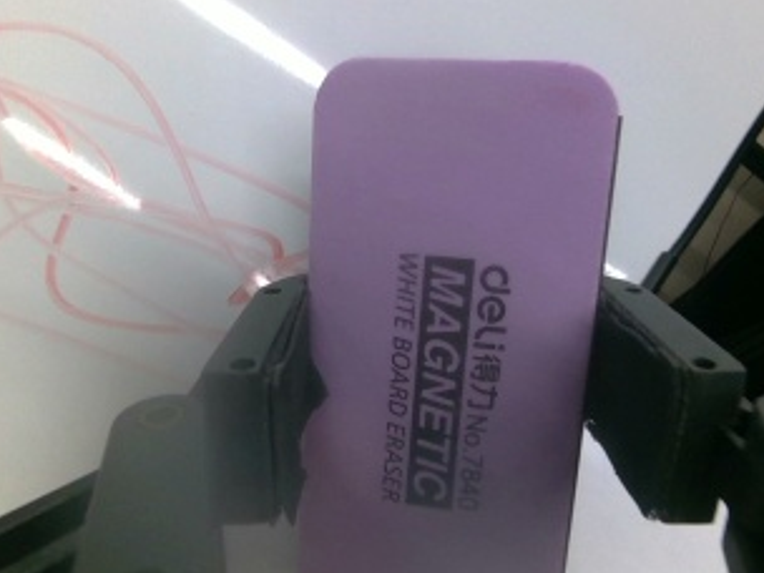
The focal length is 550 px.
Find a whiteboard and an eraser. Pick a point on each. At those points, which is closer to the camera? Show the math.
Whiteboard: at (89, 109), depth ~ 12.2 cm
Eraser: at (466, 147), depth ~ 8.0 cm
Depths: 8.0 < 12.2
Closer: eraser
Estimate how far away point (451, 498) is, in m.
0.087
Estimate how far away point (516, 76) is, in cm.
7.7
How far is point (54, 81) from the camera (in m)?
0.121
